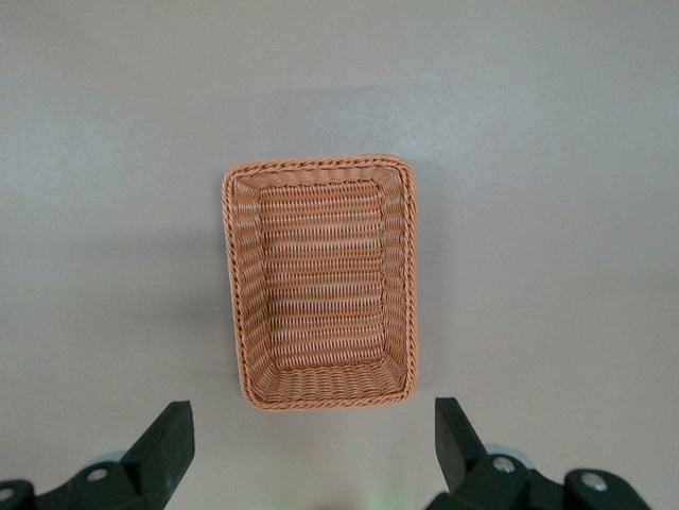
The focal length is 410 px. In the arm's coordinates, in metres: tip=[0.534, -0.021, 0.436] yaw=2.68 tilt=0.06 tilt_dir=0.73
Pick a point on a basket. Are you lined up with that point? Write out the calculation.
Basket: at (319, 231)
Going straight down, the gripper lands at: (338, 245)
Gap right in the picture ≈ -0.026 m
Gap up in the picture ≈ 0.022 m
Picture right, in the arm's axes = (cos(yaw), sin(yaw)) = (cos(2.68), sin(2.68)) = (-0.895, 0.445)
Picture up, in the arm's axes = (-sin(yaw), cos(yaw)) = (-0.445, -0.895)
Move = gap right * picture right + gap up * picture up = -0.026 * (-0.895, 0.445) + 0.022 * (-0.445, -0.895) = (0.013, -0.031) m
Target = tip + move = (0.534, -0.021) + (0.013, -0.031) = (0.547, -0.052) m
Distance to move = sqrt(0.013^2 + (-0.031)^2) = 0.034 m
Lined up (within 0.02 m)? 0.034 >= 0.02, so no
